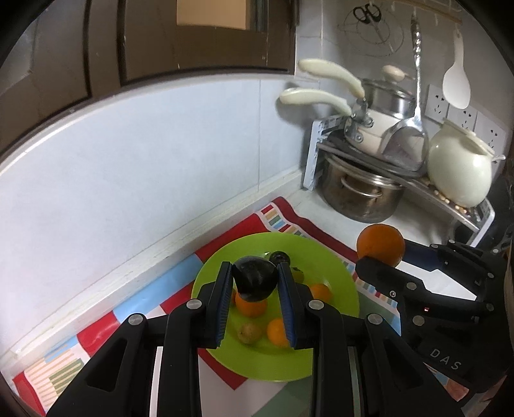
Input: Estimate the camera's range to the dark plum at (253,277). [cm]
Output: 10.6 centimetres.
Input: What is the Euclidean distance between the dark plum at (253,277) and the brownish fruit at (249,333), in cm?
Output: 12.9 centimetres.
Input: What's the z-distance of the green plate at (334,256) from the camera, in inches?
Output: 11.1 inches.
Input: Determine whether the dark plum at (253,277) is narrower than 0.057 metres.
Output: Yes.
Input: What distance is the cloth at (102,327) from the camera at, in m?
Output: 0.183 metres.
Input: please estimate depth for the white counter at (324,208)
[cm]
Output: 40.3 centimetres.
